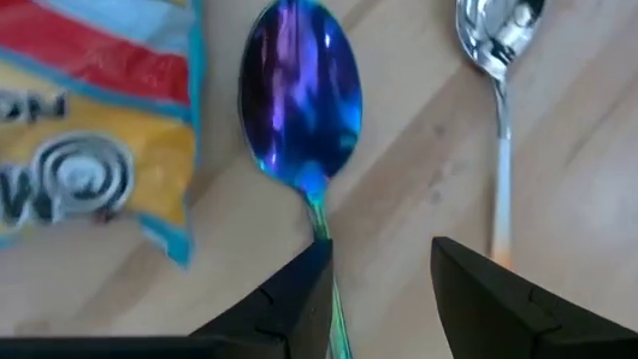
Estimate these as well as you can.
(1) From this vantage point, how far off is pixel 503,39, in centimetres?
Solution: The depth is 14.7 centimetres.
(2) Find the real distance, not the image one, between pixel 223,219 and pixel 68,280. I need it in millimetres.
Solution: It's about 56 millimetres.
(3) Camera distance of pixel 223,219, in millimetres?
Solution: I'd say 147 millimetres.
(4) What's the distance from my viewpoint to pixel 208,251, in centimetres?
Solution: About 14.7 centimetres from the camera.
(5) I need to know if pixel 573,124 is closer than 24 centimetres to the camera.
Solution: Yes.
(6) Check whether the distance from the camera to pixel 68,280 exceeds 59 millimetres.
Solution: Yes.
